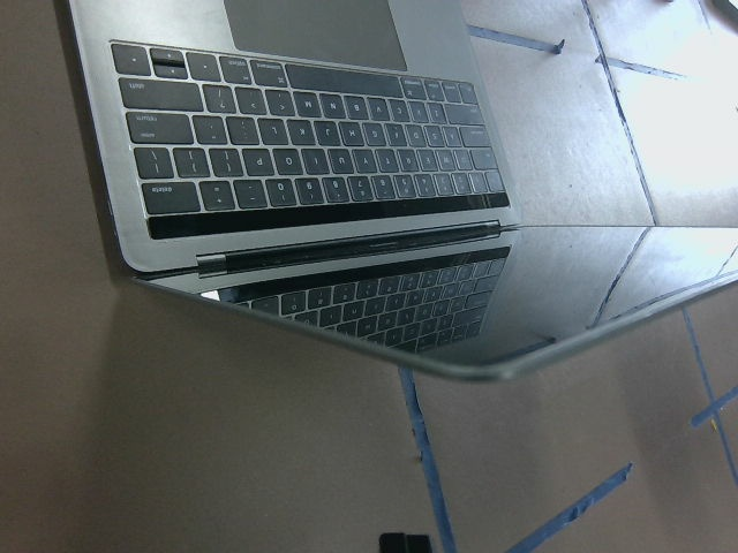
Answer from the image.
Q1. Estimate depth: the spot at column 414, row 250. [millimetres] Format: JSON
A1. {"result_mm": 353}

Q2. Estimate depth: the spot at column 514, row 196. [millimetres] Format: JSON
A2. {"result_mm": 433}

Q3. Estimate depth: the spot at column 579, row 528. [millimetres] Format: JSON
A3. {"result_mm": 396}

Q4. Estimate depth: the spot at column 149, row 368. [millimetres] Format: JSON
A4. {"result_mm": 250}

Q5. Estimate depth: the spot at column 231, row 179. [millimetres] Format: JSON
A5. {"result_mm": 289}

